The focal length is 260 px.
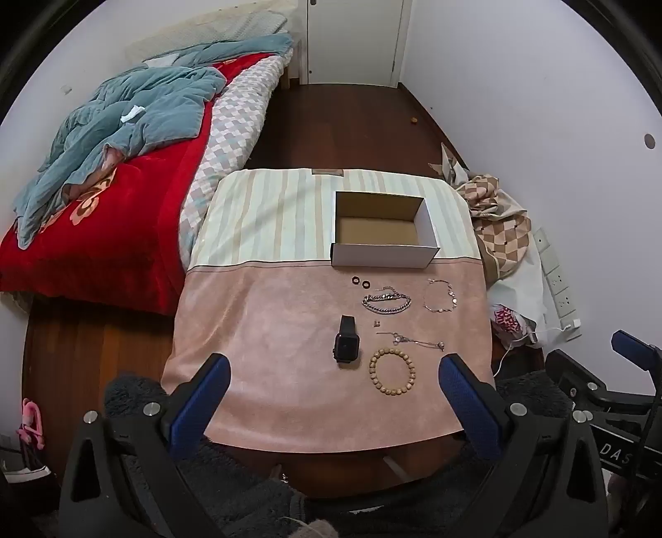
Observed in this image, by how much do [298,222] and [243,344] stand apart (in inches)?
10.12

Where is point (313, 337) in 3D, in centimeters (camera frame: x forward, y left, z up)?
(39.0, 3.2, -8.8)

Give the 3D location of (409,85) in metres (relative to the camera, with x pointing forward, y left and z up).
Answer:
(1.693, -0.684, 1.739)

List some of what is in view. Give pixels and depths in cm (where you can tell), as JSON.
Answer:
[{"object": "black smartwatch", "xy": [346, 339], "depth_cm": 34.1}, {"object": "silver chain bracelet", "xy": [386, 304]}, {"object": "wooden bead bracelet", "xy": [392, 371]}, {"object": "thin necklace", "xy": [403, 339]}, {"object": "small earring", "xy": [376, 323], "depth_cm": 40.2}, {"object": "bag", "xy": [502, 248], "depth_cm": 77.1}]

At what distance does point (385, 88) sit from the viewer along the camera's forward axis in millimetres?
1885

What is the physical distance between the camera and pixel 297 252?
18.10 inches

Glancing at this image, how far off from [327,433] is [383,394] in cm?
10.3

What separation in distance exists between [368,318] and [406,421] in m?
0.18

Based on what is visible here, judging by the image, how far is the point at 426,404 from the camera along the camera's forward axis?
13.56 inches

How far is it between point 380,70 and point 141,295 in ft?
8.28

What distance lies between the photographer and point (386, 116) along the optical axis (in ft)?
5.16

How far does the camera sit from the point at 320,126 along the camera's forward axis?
1.44 meters

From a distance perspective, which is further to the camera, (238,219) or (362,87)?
(362,87)

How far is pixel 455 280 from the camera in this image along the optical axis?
17.61 inches

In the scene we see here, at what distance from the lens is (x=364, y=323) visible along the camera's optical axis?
40.4cm

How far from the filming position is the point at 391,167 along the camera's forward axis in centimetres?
126.9

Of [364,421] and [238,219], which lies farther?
[238,219]

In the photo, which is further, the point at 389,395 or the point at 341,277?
the point at 341,277
